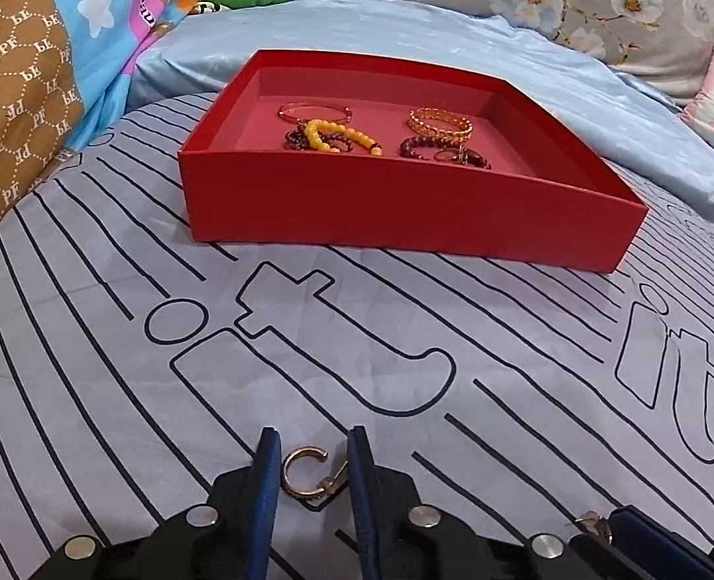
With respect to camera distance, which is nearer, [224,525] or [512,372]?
[224,525]

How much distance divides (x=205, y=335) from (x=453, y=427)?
9.9cm

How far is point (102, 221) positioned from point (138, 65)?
278 mm

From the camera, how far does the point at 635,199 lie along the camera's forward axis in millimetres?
192

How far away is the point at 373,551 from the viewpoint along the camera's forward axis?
0.069m

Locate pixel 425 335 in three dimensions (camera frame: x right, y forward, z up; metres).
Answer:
(0.028, 0.163, -0.018)

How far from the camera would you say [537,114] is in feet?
0.987

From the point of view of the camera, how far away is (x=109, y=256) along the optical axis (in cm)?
17.5

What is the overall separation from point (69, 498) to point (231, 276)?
11.5cm

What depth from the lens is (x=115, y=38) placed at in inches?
12.31

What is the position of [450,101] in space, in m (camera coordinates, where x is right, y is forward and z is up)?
(0.096, 0.370, 0.189)

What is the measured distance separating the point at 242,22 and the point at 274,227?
1.733ft

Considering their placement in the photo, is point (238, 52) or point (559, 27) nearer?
point (238, 52)

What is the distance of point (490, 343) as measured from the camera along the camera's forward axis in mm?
164

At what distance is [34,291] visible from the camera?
0.497 ft

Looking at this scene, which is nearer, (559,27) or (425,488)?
(425,488)

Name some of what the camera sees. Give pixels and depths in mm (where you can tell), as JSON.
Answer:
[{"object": "thin bangle", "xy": [315, 111]}, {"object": "yellow bead bracelet", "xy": [342, 136]}, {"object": "gold hoop earring", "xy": [304, 472]}, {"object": "red tray", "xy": [404, 221], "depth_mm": 188}, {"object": "pale blue pillow", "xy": [378, 28], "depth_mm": 560}, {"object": "gold chain bracelet", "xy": [440, 122]}]

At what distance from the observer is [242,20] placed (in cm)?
54.3
